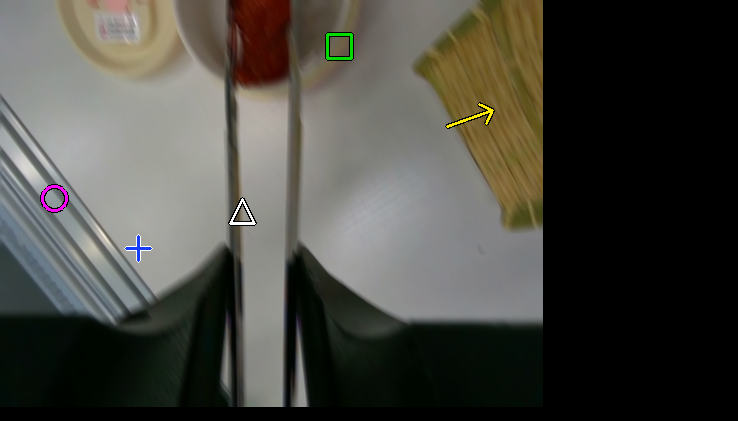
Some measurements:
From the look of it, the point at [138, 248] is 33.8 cm from the camera.
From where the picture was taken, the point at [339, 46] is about 19.7 cm away.
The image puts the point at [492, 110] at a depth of 20.7 cm.
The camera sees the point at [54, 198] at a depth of 34.6 cm.
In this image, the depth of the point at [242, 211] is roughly 29.6 cm.
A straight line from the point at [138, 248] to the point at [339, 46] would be 26.5 cm long.
